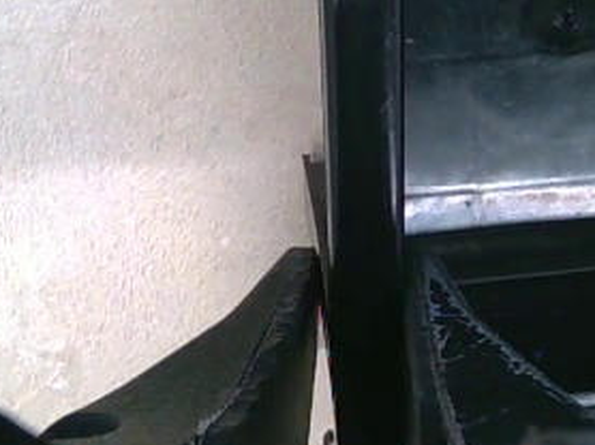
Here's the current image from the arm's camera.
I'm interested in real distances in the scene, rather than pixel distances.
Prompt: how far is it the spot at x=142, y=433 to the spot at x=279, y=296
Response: About 4.5 cm.

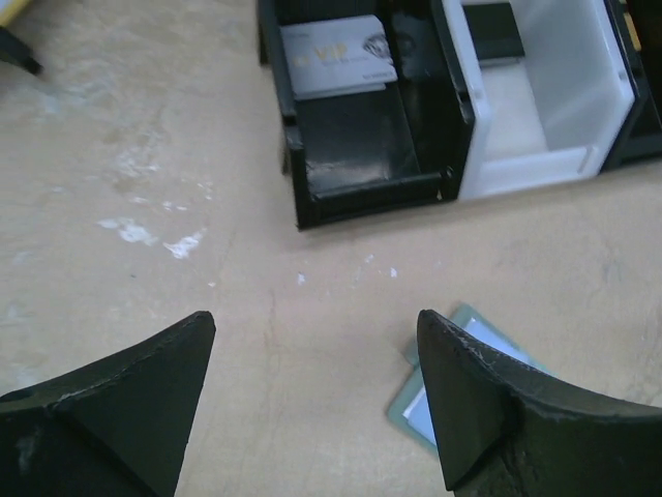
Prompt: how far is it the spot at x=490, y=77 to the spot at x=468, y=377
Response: About 33.0 cm.

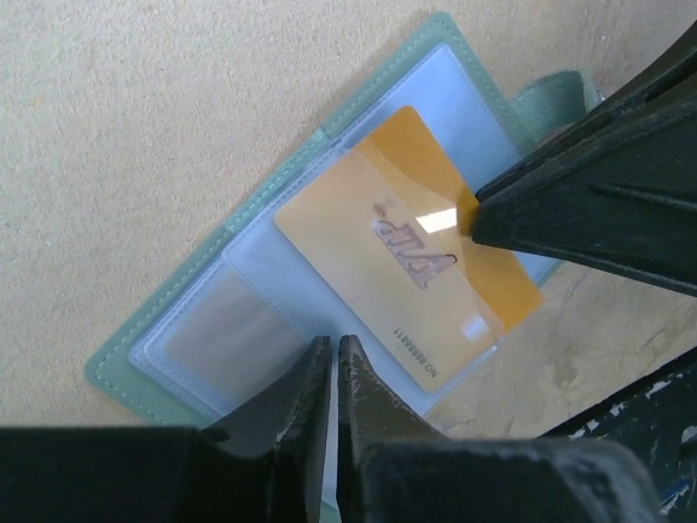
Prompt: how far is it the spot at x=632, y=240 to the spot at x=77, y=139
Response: About 15.8 cm.

